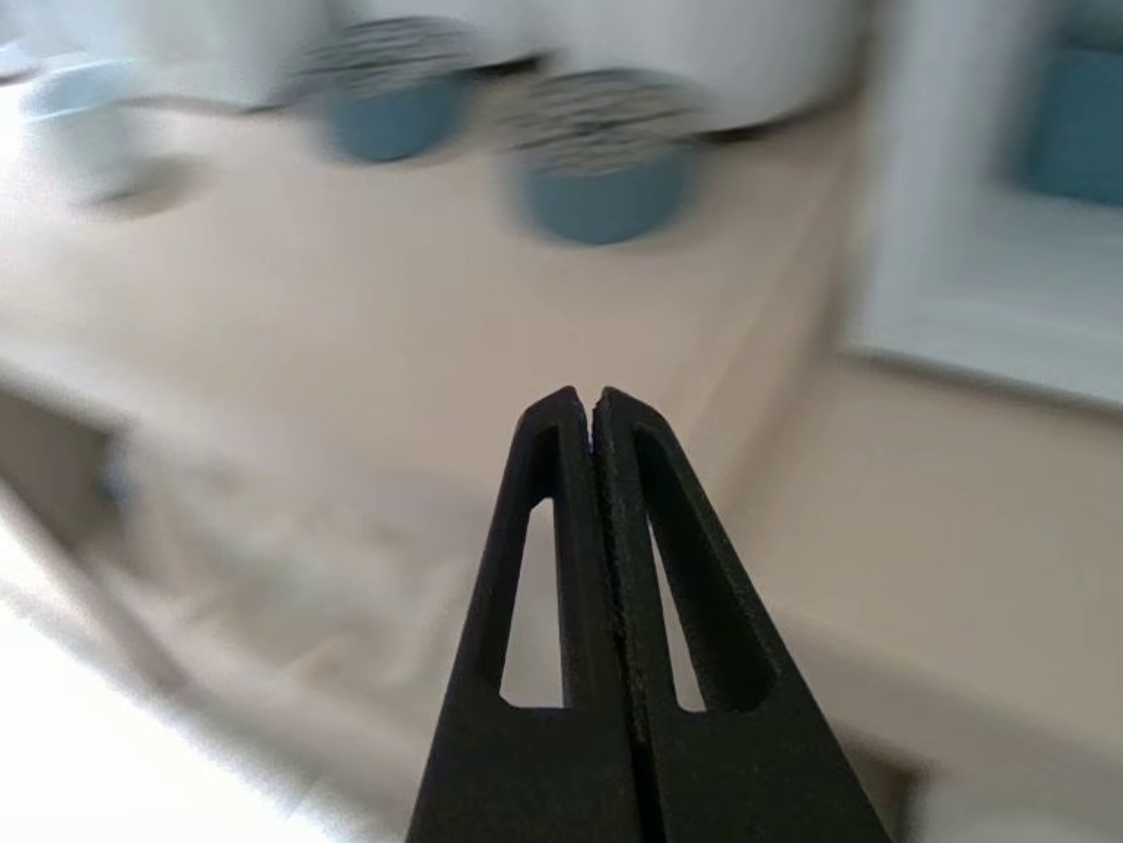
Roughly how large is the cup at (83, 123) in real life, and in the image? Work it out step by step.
True span ≈ 9.8 cm
Opposite edges: (72, 68), (99, 201)
Span in pixels = √((99 − 72)² + (201 − 68)²) = 136 px
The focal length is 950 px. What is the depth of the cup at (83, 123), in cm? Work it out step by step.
Distance = focal length × true span ÷ span in pixels = 950 × 9.8 ÷ 136 = 68.5 cm
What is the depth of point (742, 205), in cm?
58.9
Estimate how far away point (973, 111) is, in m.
0.39
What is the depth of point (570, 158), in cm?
56.7
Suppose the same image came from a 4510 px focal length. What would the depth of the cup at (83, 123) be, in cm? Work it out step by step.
Distance = focal length × true span ÷ span in pixels = 4510 × 9.8 ÷ 136 = 325.0 cm
